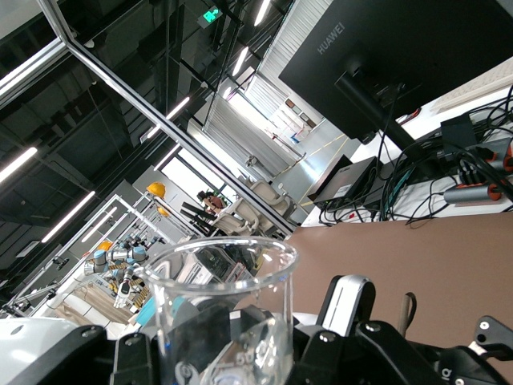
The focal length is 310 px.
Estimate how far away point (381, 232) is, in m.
0.747
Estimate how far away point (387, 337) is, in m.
0.098
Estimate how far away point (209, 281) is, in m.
0.130
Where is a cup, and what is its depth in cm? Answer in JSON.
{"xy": [221, 290], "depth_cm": 9.0}
